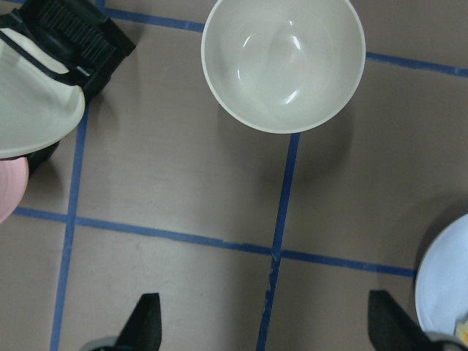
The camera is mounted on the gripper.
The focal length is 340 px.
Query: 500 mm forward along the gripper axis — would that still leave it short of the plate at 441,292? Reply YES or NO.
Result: NO
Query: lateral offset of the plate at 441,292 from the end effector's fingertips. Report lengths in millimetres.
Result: Close to 226 mm right.
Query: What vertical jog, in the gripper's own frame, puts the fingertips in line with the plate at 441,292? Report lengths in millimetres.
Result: Shift 104 mm down.
